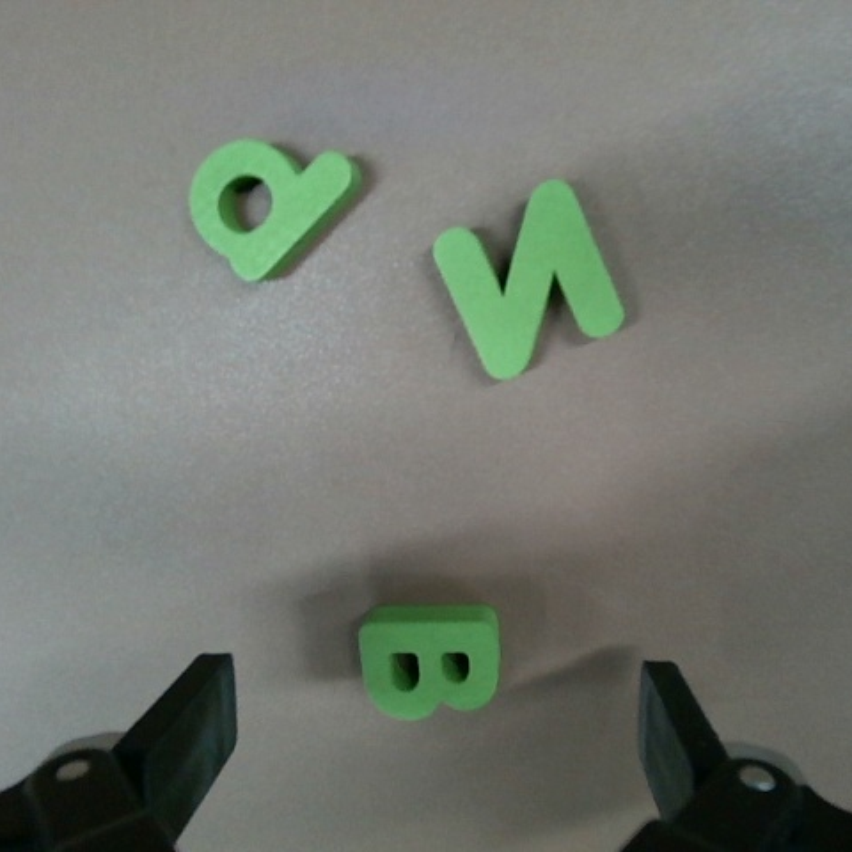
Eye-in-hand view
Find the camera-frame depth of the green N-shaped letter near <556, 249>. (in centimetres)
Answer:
Roughly 13 cm
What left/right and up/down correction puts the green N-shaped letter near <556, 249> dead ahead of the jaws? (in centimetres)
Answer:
Right by 2 cm; up by 10 cm
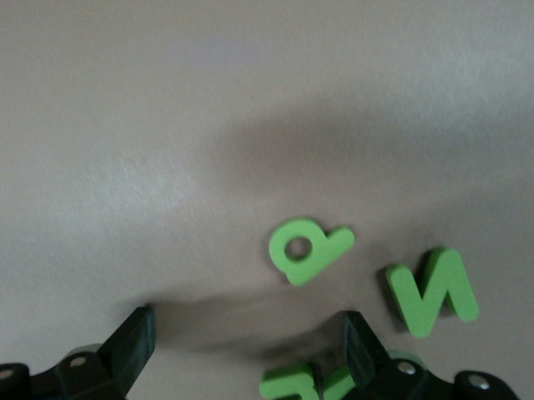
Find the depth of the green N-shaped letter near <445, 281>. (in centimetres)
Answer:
Roughly 13 cm
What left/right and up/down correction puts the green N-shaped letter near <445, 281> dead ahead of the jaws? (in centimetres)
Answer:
Right by 8 cm; up by 3 cm
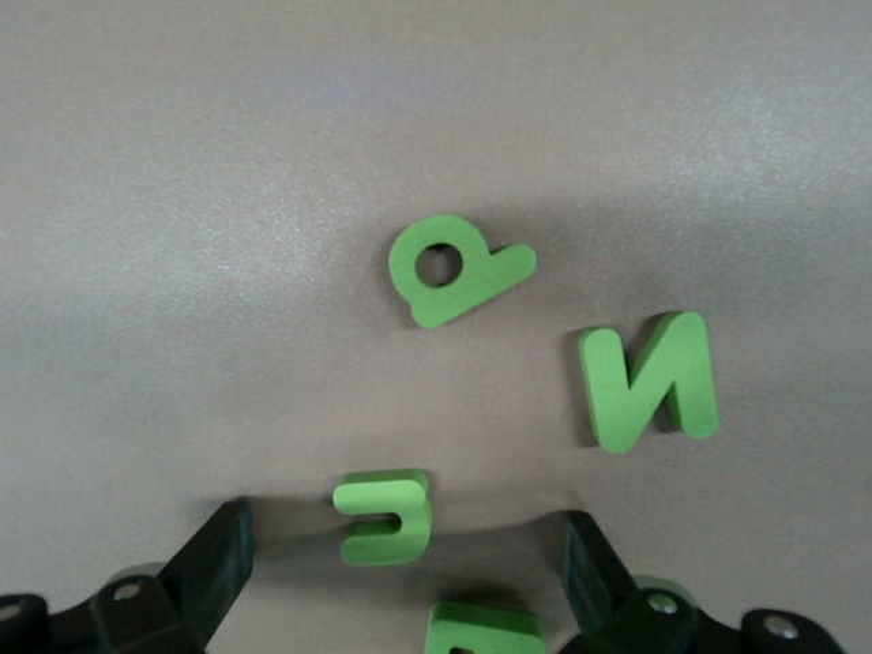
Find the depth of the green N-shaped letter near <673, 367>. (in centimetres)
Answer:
Roughly 13 cm
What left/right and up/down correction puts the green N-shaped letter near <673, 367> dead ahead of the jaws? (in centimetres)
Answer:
Right by 7 cm; up by 6 cm
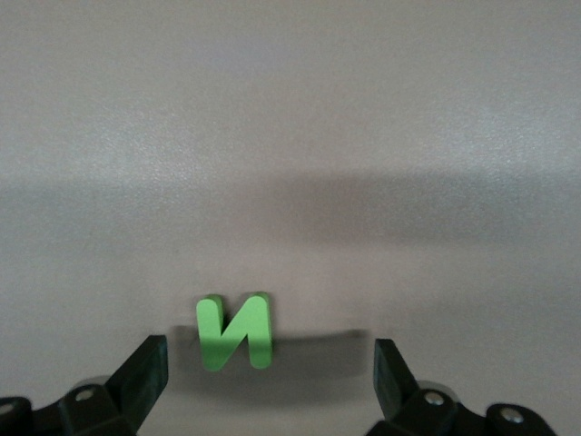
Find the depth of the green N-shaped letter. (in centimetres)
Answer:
Roughly 15 cm
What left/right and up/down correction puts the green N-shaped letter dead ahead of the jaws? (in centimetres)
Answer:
Left by 2 cm; up by 1 cm
